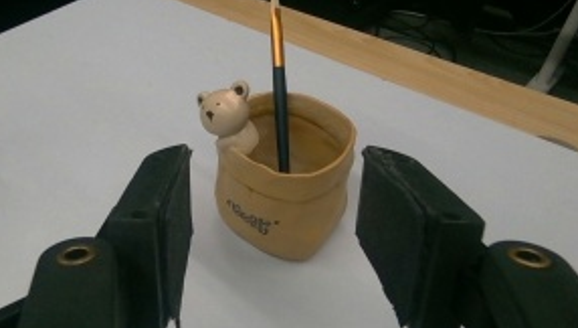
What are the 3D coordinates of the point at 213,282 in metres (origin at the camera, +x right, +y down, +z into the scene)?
(-0.047, 0.073, 0.267)

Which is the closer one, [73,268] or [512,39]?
[73,268]

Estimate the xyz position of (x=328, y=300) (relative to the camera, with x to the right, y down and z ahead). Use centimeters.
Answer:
(2.3, 8.0, 26.1)

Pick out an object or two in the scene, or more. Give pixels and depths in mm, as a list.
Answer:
- pot [283,181]: 226 mm
- dark pen [279,94]: 262 mm

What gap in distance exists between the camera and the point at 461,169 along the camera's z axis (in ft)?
1.118

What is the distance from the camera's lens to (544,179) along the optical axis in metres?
0.336

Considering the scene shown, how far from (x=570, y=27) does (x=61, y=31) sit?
4.935ft

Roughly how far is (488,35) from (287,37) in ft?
5.369

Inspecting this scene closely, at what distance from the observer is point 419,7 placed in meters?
1.941

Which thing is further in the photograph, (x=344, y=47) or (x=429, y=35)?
(x=429, y=35)

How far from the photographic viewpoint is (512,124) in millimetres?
413

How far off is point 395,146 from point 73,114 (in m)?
0.281

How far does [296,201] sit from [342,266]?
68mm

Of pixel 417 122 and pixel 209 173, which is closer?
pixel 209 173

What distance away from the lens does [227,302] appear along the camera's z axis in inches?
10.15

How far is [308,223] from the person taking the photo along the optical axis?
249 millimetres

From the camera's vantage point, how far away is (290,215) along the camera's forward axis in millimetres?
242

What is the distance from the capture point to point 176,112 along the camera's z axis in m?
0.386
